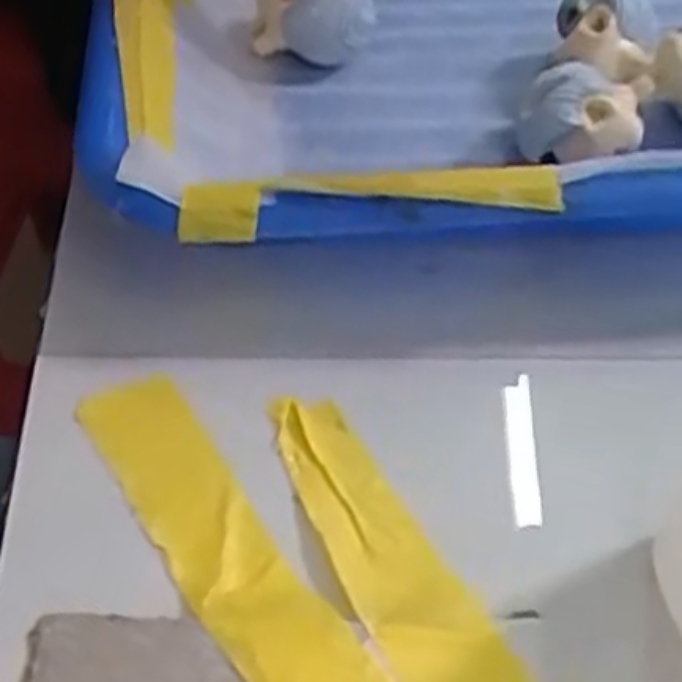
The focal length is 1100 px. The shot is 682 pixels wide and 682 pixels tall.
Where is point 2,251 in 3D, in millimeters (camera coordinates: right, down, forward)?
(-246, -65, 795)

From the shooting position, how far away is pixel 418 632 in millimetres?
190

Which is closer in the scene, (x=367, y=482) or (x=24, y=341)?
(x=367, y=482)

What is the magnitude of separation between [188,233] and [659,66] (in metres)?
0.116

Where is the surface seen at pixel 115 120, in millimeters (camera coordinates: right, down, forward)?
(-48, -47, 235)

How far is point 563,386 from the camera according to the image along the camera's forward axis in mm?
232

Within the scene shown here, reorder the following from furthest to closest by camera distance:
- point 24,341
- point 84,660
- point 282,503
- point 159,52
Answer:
point 24,341 > point 159,52 > point 282,503 > point 84,660

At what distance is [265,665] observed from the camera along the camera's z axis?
0.619ft

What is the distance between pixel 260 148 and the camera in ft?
0.861

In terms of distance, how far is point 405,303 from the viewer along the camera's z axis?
0.245 meters

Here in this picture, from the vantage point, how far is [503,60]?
282 mm

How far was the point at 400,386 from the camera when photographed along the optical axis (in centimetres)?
22.9

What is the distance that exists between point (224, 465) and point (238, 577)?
25mm

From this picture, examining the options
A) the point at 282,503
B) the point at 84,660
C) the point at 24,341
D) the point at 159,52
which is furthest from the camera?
the point at 24,341

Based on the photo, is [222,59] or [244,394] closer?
[244,394]

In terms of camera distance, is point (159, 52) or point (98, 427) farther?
point (159, 52)

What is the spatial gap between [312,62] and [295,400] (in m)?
0.099

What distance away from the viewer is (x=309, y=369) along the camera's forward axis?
0.230 metres

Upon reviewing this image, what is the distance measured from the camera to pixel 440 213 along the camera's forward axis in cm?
22.0

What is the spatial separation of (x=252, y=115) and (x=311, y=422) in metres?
0.086

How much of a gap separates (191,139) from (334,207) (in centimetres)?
5.4

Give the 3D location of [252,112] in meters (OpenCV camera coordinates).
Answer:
(-0.021, -0.055, 0.268)

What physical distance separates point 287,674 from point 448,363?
0.077 metres
